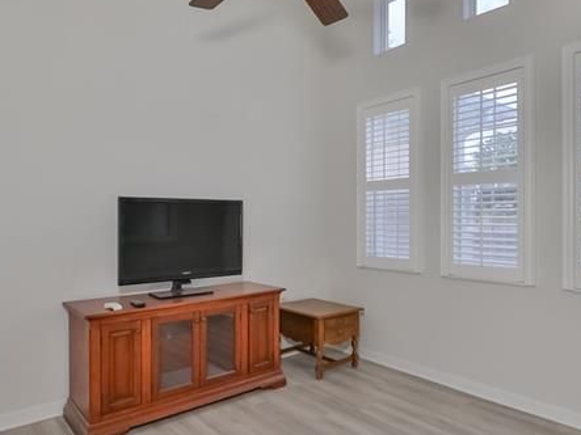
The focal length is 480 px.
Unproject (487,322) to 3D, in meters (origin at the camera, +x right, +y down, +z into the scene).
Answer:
(1.44, 0.77, 3.46)

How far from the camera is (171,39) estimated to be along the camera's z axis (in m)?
3.78

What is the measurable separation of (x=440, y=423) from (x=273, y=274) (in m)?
1.92

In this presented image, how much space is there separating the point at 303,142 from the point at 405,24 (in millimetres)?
1371

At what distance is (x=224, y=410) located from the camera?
3.31 metres

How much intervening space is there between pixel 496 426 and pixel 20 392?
3025mm

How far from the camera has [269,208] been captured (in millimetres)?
4388

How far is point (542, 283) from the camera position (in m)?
3.13

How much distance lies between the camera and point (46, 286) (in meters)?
3.25

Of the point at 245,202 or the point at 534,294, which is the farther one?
the point at 245,202

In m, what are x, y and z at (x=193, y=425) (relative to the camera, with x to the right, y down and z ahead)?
(-0.61, 1.33, 3.10)

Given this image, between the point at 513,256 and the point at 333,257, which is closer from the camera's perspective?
the point at 513,256

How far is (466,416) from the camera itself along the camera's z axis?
3.14m

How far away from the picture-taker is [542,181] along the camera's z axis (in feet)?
10.3

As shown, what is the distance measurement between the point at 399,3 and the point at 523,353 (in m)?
3.08

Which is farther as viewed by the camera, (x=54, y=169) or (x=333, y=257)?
(x=333, y=257)

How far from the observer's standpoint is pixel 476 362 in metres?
3.51

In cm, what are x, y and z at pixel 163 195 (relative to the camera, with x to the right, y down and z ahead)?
(-96, -16, 373)

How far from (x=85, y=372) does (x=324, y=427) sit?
149cm

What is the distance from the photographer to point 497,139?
3.41 meters

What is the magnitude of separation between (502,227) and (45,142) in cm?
316
